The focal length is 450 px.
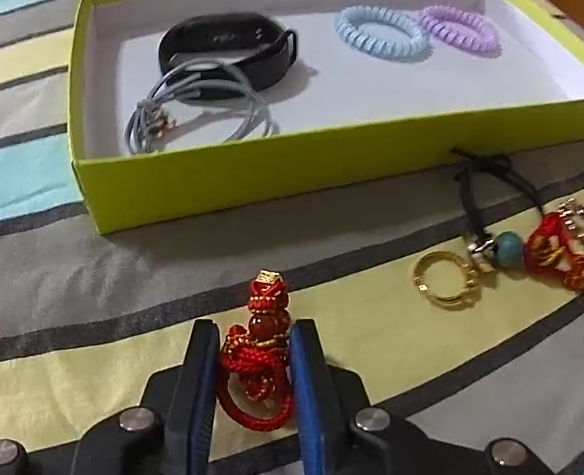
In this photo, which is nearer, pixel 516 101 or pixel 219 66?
pixel 219 66

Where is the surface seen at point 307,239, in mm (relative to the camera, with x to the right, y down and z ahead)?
(5, 1, 158)

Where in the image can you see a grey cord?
(189,119)

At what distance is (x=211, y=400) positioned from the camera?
99 mm

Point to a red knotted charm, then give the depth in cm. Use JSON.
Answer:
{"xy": [255, 368], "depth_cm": 11.7}

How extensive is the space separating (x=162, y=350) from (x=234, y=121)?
10.2 cm

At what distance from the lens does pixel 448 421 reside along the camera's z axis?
125 mm

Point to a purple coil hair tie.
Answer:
[460, 31]

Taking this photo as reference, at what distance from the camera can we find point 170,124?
0.592 ft

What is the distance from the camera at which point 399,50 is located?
22.4 cm

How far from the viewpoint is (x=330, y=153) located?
0.15 metres

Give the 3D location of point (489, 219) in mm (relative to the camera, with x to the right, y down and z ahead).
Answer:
(81, -7, 172)

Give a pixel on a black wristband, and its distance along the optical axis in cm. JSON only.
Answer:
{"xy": [230, 40], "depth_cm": 21.1}

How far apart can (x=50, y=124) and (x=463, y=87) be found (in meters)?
0.21

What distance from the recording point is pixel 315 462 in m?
0.07

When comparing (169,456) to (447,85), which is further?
(447,85)

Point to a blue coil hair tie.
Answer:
[381,33]

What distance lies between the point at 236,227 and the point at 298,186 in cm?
2.7

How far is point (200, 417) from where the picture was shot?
0.09 meters

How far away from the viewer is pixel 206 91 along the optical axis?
186 mm

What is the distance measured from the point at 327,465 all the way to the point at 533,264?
0.416 feet

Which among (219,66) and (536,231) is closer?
(536,231)
